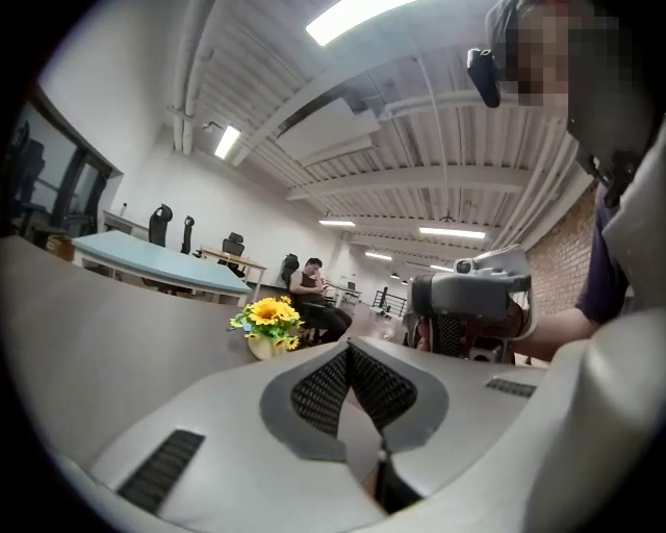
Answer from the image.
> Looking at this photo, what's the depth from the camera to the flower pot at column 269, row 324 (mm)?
370
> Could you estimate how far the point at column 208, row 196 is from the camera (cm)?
264.1
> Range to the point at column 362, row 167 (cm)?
247.8
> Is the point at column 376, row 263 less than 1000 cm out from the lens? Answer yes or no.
yes
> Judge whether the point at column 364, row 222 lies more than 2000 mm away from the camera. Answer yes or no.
yes
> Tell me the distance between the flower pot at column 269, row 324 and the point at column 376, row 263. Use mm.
5264
